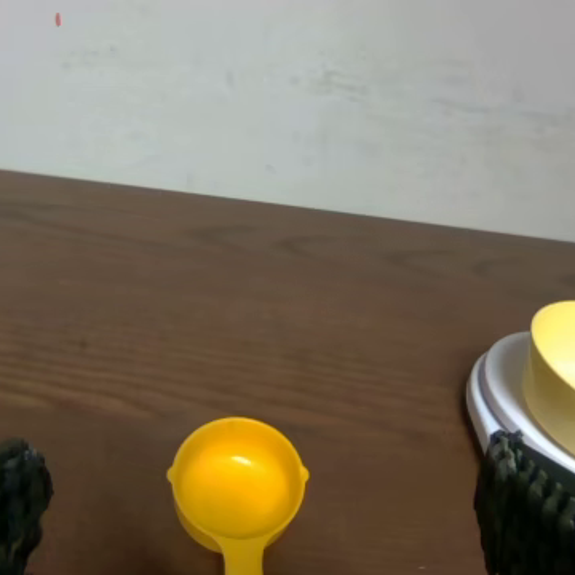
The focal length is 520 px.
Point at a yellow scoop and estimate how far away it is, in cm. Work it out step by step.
Location: (237, 473)
Endpoints: (201, 542), (269, 426)
Size in the image = √((269 - 201)² + (542 - 426)²) = 134 px
Physical size ≈ 6.5 cm
Depth = focal length · physical size / size in the image = 520 · 6.5 / 134 = 25.2 cm
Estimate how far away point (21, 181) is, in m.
0.57
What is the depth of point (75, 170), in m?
0.59
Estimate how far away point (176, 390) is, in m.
0.33
